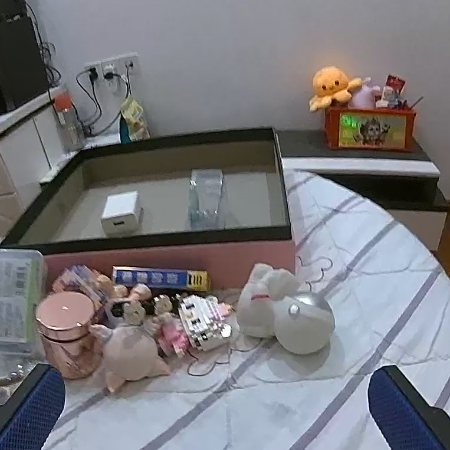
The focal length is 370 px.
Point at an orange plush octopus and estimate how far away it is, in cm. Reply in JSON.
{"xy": [331, 83], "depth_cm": 110.4}
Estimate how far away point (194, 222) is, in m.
0.349
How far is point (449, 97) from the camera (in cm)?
116.8
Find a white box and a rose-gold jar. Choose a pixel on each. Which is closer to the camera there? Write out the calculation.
White box: pixel (121, 216), depth ~ 38.4 cm
Rose-gold jar: pixel (65, 315), depth ~ 24.6 cm
Depths: 24.6 < 38.4
Closer: rose-gold jar
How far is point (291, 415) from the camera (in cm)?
21.4
